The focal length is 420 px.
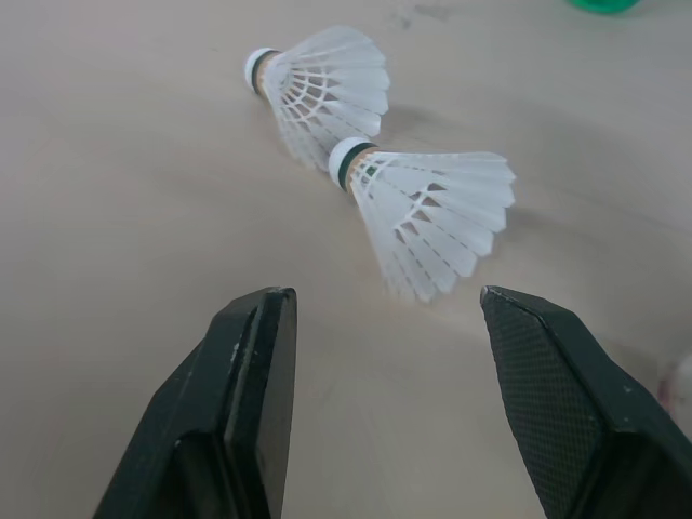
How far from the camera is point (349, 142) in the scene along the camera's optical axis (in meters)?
0.188

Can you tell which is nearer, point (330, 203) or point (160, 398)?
point (160, 398)

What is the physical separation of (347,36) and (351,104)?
4.0 centimetres

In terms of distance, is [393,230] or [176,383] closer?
[176,383]

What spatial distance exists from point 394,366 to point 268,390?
0.072 m

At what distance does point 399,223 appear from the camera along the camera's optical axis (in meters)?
0.169

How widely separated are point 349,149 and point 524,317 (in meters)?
0.124

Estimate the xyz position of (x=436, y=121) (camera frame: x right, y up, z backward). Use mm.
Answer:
(46, 72, -217)

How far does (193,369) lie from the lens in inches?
2.52

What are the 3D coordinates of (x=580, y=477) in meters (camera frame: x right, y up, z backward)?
(0.034, -0.031, -0.061)

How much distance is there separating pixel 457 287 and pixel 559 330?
0.294 ft

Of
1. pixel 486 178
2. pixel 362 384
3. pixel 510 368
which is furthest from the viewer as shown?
pixel 486 178

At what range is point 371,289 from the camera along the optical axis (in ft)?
0.515

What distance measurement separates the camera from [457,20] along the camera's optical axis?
0.280m

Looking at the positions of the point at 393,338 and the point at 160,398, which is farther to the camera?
the point at 393,338

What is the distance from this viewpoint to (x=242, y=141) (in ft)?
0.653

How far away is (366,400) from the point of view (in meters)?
0.117

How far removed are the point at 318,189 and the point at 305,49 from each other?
0.269 feet

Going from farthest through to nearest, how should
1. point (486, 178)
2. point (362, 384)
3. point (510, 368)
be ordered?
point (486, 178), point (362, 384), point (510, 368)

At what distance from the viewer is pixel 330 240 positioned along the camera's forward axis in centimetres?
17.0

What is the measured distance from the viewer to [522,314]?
0.080 m

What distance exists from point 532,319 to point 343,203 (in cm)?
11.8

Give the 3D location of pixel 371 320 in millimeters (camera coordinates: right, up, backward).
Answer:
(8, -20, -146)
